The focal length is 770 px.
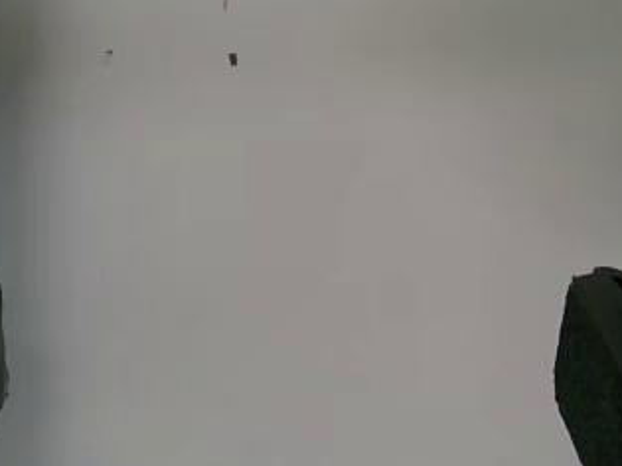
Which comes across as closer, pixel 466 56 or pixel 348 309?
pixel 348 309

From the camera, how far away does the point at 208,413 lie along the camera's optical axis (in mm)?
341

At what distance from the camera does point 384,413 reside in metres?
0.34

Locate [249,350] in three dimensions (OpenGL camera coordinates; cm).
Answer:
(-2.7, -5.2, -34.6)

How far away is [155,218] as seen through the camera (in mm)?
355

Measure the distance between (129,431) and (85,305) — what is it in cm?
5.9

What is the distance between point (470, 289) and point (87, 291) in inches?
6.85

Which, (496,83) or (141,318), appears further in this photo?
(496,83)

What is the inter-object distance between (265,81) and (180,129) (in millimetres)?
46

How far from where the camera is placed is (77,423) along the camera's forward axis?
338 millimetres

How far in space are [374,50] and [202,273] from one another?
136mm

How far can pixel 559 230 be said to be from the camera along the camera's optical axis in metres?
0.36

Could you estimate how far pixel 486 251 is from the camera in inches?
14.14

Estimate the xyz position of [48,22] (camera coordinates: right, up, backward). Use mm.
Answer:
(-125, 101, -369)

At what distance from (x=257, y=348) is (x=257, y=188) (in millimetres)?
73

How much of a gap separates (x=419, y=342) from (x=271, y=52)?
0.15 m

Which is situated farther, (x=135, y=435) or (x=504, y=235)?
(x=504, y=235)

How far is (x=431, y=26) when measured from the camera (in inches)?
14.87

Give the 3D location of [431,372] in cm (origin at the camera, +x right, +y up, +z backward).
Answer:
(5.5, -6.3, -34.8)

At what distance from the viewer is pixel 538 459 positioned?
34.4 centimetres

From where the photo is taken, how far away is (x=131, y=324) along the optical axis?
34.6 centimetres
